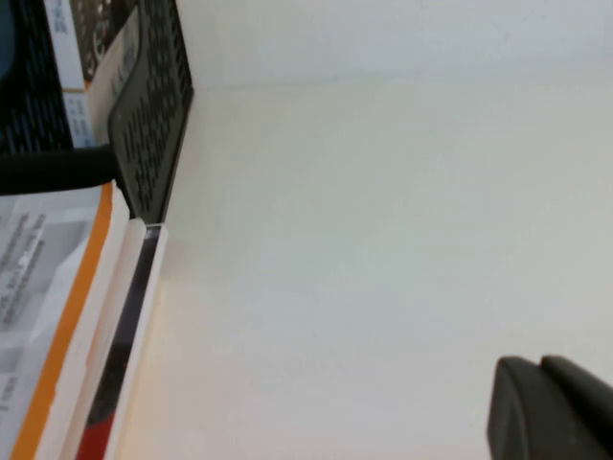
**Question:** What's the range from the camera to the stand at (145, 126)?
A) 0.573 m
B) 0.395 m
**Answer:** B

**Question:** Of the surface at (279, 412) and the surface at (570, 281), which one is farther from the camera?
A) the surface at (570, 281)
B) the surface at (279, 412)
**Answer:** A

**Question:** For this image, determine the depth of the surface at (192, 332).
A) 0.618 m
B) 0.339 m
**Answer:** B

**Question:** Work out which of the surface at (595, 57) and the surface at (278, 316) is closer to the camera.
A) the surface at (278, 316)
B) the surface at (595, 57)
**Answer:** A

